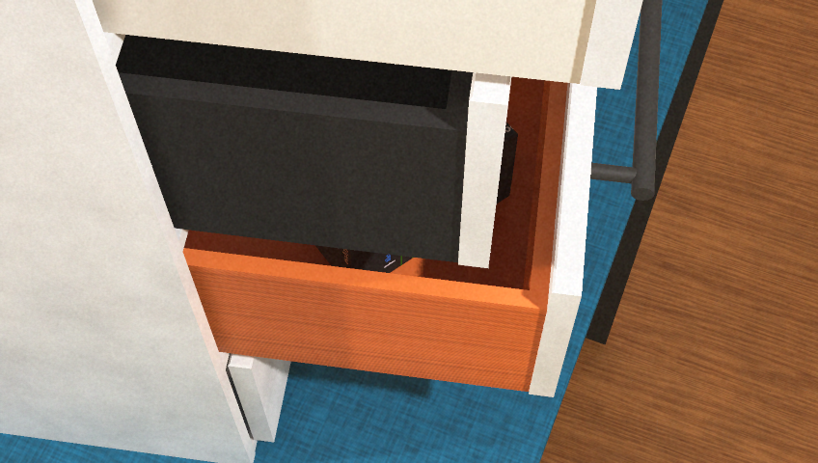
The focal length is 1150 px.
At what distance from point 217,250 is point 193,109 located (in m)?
0.21

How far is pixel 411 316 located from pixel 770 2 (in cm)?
165.0

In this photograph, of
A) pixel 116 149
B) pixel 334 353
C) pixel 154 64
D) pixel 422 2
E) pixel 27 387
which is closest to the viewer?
pixel 422 2

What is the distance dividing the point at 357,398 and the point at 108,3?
0.39 metres

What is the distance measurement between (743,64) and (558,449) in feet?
2.47

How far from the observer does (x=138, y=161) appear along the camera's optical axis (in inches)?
15.58

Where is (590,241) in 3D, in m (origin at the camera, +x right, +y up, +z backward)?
(0.118, -0.007, -0.748)

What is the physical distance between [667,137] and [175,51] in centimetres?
79.4

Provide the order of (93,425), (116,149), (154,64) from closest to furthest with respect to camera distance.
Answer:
(116,149) → (154,64) → (93,425)

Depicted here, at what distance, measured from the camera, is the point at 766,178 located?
70.50 inches

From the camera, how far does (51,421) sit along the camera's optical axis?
651 mm

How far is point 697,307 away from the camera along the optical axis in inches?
66.14

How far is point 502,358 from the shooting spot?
527mm

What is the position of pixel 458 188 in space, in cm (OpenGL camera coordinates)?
(1.8, 1.5, -40.7)

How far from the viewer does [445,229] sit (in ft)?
1.42

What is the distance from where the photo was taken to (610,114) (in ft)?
2.62

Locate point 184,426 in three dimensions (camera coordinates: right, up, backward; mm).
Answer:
(-122, -107, -627)

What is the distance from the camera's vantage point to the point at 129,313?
50.5 cm

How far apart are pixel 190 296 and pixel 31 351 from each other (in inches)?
4.84

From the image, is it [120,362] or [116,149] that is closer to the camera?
[116,149]

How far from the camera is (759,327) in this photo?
1.66m

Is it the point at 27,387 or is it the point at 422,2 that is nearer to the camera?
the point at 422,2
